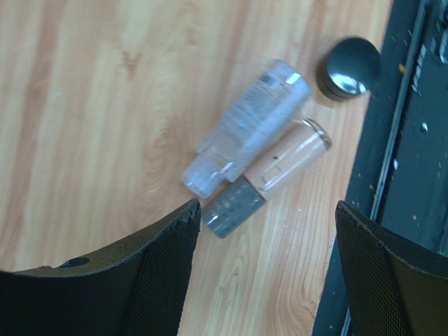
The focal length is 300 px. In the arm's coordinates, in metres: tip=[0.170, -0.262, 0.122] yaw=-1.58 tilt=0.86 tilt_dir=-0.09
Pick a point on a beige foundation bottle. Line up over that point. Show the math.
Beige foundation bottle: at (269, 175)
Spot straight below the gripper: (257, 193)
Gap right in the image ~ 0.009 m
Gap up in the image ~ 0.015 m
Image right, in the arm's axes = (cos(yaw), sin(yaw)) = (cos(-1.58), sin(-1.58)) = (-0.009, -1.000)
Image up, in the arm's axes = (-sin(yaw), cos(yaw)) = (1.000, -0.009)
Move = gap right * image right + gap up * image up = 0.009 * (-0.009, -1.000) + 0.015 * (1.000, -0.009) = (0.015, -0.009) m
Goal = tip + move = (0.170, -0.262) + (0.015, -0.009) = (0.185, -0.271) m
Distance to move = sqrt(0.015**2 + (-0.009)**2) = 0.017 m
Already lined up (within 0.02 m)? 0.017 < 0.02, so yes
